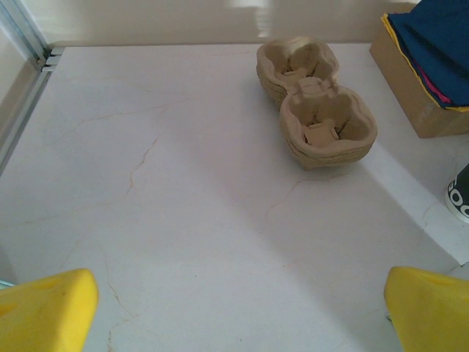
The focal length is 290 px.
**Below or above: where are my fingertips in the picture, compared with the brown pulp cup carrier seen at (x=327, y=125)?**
Below.

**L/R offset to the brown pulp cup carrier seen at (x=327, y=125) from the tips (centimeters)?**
12.1 centimeters right.

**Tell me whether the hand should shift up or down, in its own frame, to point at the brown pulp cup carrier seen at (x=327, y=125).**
Down.

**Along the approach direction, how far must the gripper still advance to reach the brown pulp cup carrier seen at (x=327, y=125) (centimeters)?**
Roughly 30.9 centimeters.

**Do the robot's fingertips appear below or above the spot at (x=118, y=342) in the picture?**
Above.

